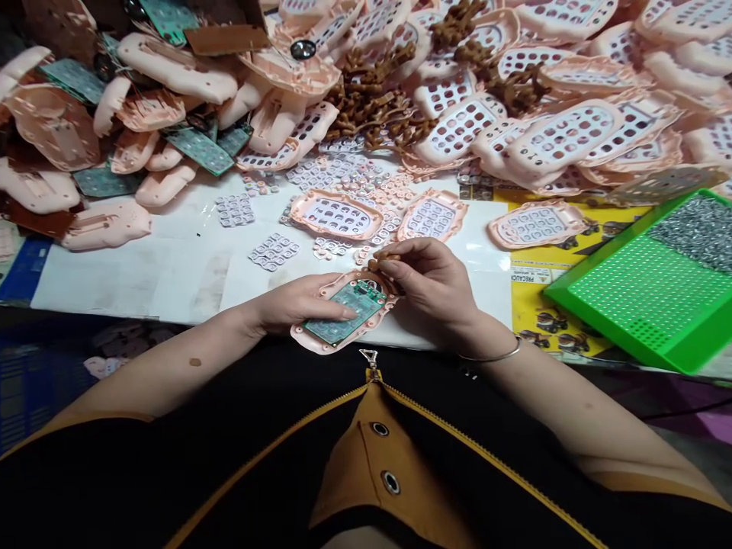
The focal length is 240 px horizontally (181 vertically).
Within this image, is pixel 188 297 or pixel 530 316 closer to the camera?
pixel 188 297

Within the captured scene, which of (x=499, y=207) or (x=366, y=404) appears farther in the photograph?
(x=499, y=207)

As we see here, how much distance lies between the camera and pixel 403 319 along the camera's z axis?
11.56 inches

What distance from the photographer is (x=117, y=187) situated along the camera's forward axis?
25.8 centimetres

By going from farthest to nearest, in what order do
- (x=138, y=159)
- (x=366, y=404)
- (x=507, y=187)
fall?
(x=507, y=187) → (x=138, y=159) → (x=366, y=404)

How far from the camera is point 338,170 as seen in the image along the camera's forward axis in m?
0.325

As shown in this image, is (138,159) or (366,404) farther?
(138,159)

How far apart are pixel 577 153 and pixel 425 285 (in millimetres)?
265

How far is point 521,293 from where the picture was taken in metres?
0.337

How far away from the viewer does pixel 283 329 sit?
9.55 inches

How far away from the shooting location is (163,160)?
0.241m

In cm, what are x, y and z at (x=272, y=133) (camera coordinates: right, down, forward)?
(-11.3, -22.7, 27.5)

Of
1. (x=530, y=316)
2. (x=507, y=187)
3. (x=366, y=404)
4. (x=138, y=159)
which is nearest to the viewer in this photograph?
(x=366, y=404)

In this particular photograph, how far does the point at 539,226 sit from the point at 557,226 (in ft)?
0.075

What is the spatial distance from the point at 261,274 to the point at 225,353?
122 mm

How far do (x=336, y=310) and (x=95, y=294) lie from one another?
12.11 inches

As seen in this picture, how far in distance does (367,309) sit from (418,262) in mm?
85

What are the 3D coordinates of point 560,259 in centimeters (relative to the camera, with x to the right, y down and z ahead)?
(23.5, -2.4, 36.4)

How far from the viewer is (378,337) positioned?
0.294 m

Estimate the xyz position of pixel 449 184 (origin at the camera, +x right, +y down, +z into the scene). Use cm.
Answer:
(10.6, -15.8, 35.4)

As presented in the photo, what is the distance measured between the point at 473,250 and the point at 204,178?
14.82 inches

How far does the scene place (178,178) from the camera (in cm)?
25.8

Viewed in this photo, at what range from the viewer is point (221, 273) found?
0.271 meters
